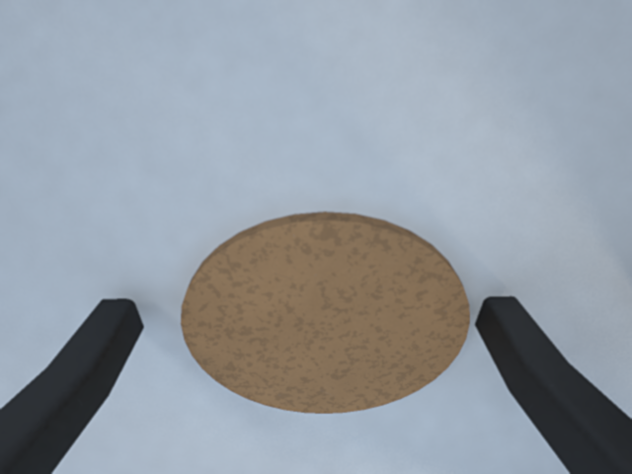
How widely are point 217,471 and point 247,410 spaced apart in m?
0.060

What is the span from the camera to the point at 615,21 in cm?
6.3

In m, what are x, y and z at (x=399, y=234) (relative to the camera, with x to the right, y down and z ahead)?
(0.020, -0.001, 0.086)

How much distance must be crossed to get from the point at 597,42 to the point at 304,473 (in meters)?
0.195

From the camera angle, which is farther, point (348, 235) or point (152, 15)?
point (348, 235)

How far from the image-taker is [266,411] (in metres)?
0.140

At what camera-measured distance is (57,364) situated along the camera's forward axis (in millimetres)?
80

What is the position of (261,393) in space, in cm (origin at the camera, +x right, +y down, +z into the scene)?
(-2.0, 5.6, 12.5)

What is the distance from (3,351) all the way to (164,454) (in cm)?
8.3

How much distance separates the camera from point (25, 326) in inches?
4.38

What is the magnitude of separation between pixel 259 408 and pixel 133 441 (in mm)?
64

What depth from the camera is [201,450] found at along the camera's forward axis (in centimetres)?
16.0

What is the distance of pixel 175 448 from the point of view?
15.9cm

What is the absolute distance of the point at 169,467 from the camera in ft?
0.557

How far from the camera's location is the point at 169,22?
6.4 centimetres

